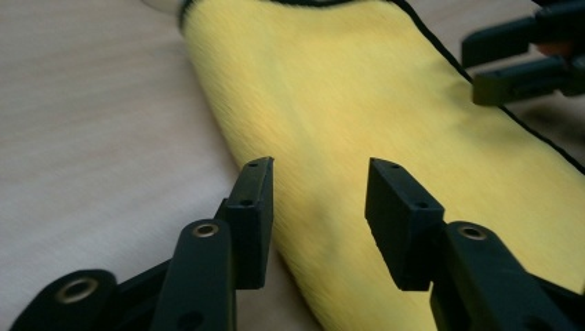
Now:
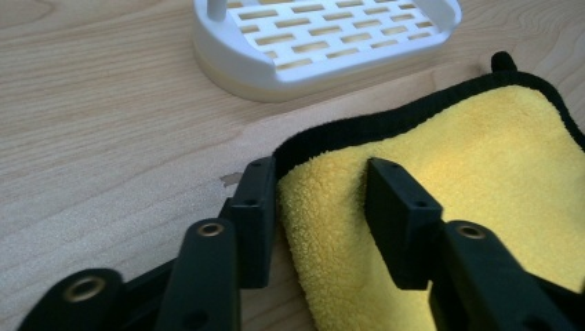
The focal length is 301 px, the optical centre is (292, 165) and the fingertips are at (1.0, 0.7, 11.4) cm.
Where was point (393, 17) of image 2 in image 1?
out of view
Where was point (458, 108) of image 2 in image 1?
[331, 11]
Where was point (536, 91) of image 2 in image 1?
[391, 3]
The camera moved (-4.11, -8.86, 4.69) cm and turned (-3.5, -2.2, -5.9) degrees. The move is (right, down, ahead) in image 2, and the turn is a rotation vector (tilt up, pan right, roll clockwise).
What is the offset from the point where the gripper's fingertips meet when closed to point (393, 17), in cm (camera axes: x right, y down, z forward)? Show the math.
Same point in image 1: out of view, so can't triangulate
Depth by eye: about 18.7 cm
Right of the camera = (x - centre x) * depth / focal length = (393 - 292) * 18.7 / 301 = 6.3 cm
Down from the camera = (y - centre y) * depth / focal length = (17 - 165) * 18.7 / 301 = -9.2 cm
Offset = (right, down, depth) - fingertips = (6.3, -9.2, 18.7) - (1.0, 0.7, 11.4) = (5.3, -9.9, 7.3) cm
Is that point where the fingertips would close? no
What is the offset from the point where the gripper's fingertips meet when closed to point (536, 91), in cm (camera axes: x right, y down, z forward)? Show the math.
Same point in image 1: (391, 3)
Lens distortion: small
Corrected for the turn = (391, 3) rotated by (3.5, 2.2, 5.9) degrees = (426, -12)
Parallax in x = 426 - 536 = -110 px
Pixels from centre = 426 - 292 = 134 px
Depth = (focal length * move right - pixels from centre * move ahead) / parallax = (301 * (-4.11) - 134 * 4.69) / (-110) = (-1237.11 - 628.46) / (-110) = -1865.57 / (-110) = 17.0 cm
Right of the camera: about 13.9 cm
Down from the camera: about -4.3 cm
Offset = (right, down, depth) - fingertips = (13.9, -4.3, 17.0) - (1.0, 0.7, 11.4) = (12.9, -5.0, 5.6) cm
Is that point where the fingertips would close? no
